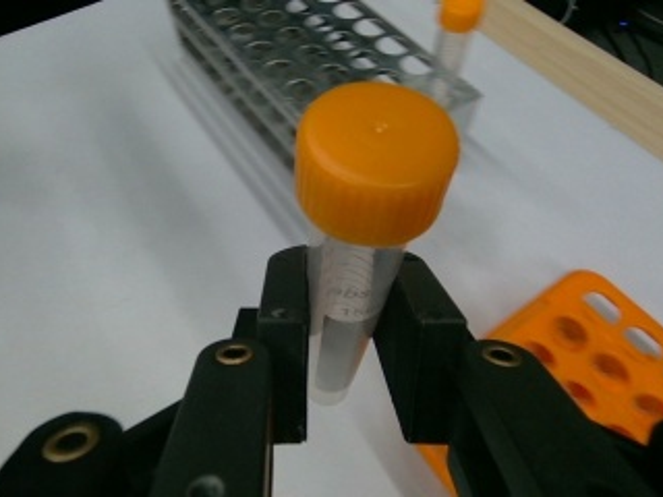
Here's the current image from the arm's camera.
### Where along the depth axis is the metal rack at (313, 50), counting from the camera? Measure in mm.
The metal rack at (313, 50) has a depth from the camera of 288 millimetres.

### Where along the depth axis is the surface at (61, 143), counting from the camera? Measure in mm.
The surface at (61, 143) has a depth from the camera of 342 millimetres.

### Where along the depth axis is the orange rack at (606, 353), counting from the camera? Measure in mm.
The orange rack at (606, 353) has a depth from the camera of 218 millimetres.

